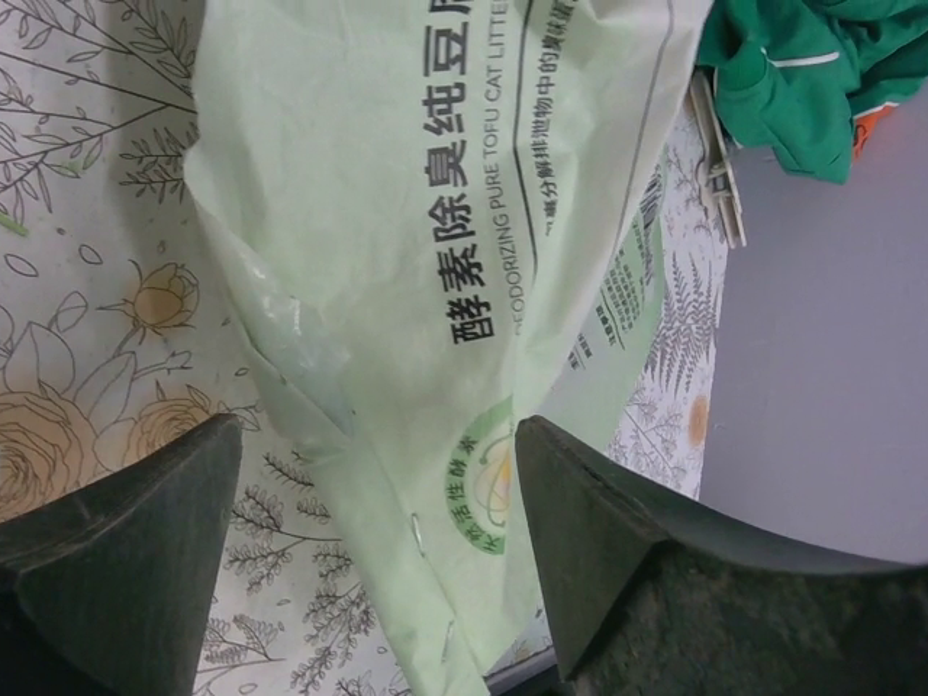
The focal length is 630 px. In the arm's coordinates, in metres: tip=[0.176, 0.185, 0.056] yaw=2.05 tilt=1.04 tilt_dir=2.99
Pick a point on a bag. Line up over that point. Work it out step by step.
Bag: pixel (441, 247)
Going straight down, the gripper lands at: (356, 427)
Offset right in the picture ≈ 0.023 m
Offset up in the picture ≈ 0.044 m
Picture right, in the arm's axes = (cos(yaw), sin(yaw)) = (cos(2.05), sin(2.05)) = (-0.461, 0.887)
Picture up, in the arm's axes = (-sin(yaw), cos(yaw)) = (-0.887, -0.461)
Move = offset right × picture right + offset up × picture up = 0.023 × (-0.461, 0.887) + 0.044 × (-0.887, -0.461) = (-0.050, 0.000) m
Goal = tip + move = (0.176, 0.185) + (-0.050, 0.000) = (0.126, 0.185) m
Length of the move = √((-0.050)² + 0.000²) = 0.050 m
Lined up already (within 0.02 m)? 0.050 ≥ 0.02, so no
